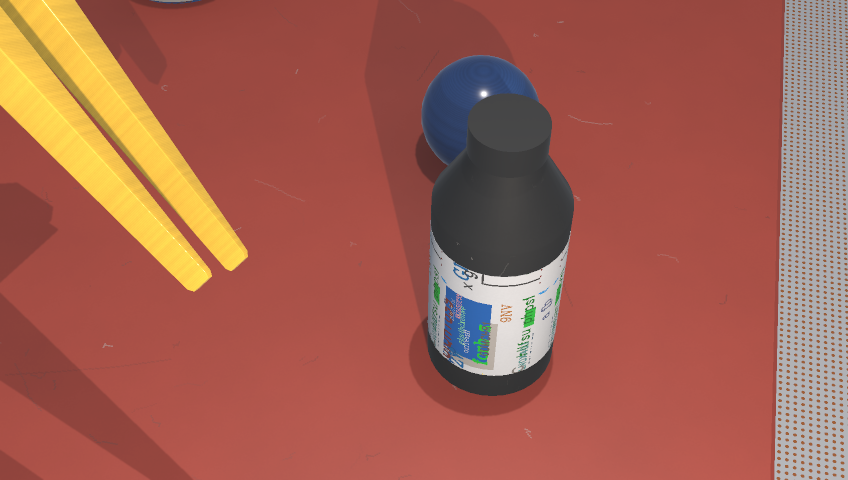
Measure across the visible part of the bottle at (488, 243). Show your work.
Physical size ≈ 5.2 cm
Opposite edges: (430, 241), (567, 247)
Size in the image = √((567 - 430)² + (247 - 241)²) = 137 px
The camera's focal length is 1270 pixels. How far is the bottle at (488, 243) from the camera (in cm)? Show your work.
Depth = focal length · physical size / size in the image = 1270 · 5.2 / 137 = 48.2 cm
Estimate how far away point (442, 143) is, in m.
0.59
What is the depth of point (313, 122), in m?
0.64
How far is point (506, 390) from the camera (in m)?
0.53
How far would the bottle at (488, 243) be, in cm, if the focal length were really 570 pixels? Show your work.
Depth = focal length · physical size / size in the image = 570 · 5.2 / 137 = 21.6 cm
